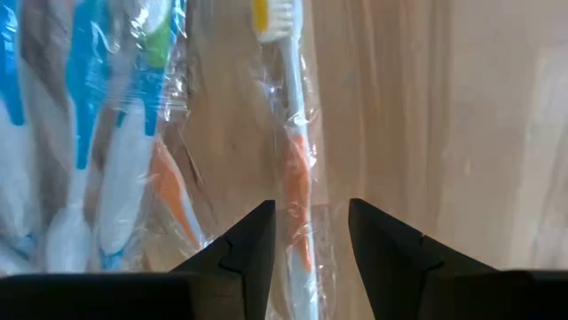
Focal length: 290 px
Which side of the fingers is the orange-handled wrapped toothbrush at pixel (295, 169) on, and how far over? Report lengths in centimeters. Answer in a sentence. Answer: Seen from the wrist camera, the orange-handled wrapped toothbrush at pixel (295, 169) is offset from the fingertips by 0.8 cm to the left.
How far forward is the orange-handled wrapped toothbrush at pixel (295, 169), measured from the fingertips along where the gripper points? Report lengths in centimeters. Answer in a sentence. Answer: The gripper's remaining advance to be level with the orange-handled wrapped toothbrush at pixel (295, 169) is 1.7 cm.
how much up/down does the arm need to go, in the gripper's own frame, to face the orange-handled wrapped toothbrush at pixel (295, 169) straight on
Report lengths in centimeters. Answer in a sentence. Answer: In the gripper's frame, the orange-handled wrapped toothbrush at pixel (295, 169)'s up/down displacement from the approach line is 0.9 cm up.
